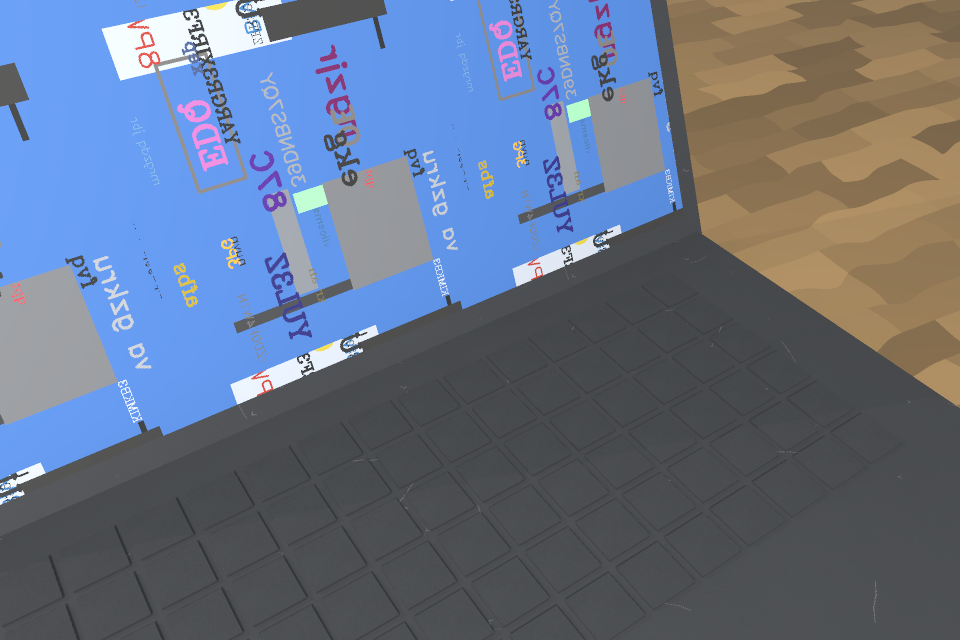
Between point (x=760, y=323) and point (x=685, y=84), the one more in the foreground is point (x=760, y=323).
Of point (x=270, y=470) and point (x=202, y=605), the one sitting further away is point (x=270, y=470).
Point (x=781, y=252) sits 39.2 cm from the camera.
